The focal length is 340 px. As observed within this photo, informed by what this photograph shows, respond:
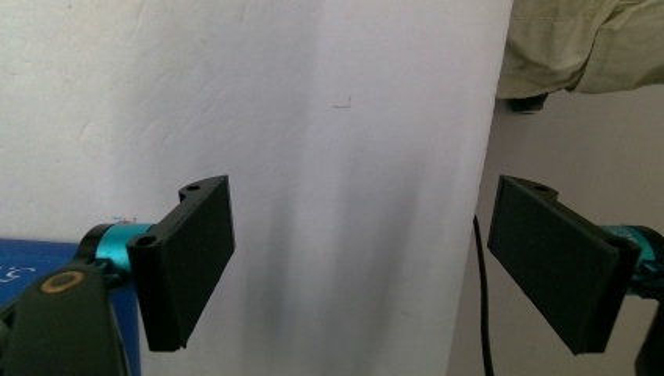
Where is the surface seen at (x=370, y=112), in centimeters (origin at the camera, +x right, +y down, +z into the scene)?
(1.6, -3.1, 13.9)

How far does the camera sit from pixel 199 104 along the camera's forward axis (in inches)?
5.36

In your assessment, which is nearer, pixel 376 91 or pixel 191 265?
pixel 191 265

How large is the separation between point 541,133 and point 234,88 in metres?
0.80

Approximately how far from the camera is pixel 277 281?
0.504ft

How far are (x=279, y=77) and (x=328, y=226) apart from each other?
65mm

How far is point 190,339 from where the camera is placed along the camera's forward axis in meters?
0.16

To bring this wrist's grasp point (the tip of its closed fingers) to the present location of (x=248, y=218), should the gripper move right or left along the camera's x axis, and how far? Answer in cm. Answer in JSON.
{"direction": "left", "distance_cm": 4.6}

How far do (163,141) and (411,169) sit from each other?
103 millimetres

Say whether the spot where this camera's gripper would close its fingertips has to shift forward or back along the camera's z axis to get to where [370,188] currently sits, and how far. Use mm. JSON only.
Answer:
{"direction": "forward", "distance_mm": 32}

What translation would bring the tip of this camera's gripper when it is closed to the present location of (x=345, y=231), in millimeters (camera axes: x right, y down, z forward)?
(-4, 11, 36)

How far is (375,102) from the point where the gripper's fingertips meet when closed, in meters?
0.05

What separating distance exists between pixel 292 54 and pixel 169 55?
1.87 inches

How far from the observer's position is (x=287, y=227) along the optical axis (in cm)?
14.8

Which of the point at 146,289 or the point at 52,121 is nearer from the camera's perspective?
the point at 146,289

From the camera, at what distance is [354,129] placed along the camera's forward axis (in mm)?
140

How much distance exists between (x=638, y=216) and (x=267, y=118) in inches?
39.73

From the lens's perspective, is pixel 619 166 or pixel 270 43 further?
pixel 619 166

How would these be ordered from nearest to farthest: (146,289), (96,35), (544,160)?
(146,289) → (96,35) → (544,160)

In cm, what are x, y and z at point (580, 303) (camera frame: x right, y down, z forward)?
(5.3, 2.5, 7.2)

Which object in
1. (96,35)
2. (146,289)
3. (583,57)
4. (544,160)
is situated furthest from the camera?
(544,160)

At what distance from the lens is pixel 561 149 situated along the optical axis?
2.499 ft

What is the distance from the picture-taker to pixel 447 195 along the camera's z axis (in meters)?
0.15

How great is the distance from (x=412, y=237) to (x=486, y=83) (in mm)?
71

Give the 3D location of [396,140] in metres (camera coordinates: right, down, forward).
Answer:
(0.027, -0.020, 0.142)

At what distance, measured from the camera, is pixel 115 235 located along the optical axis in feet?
0.26

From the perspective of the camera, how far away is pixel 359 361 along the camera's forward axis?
0.538ft
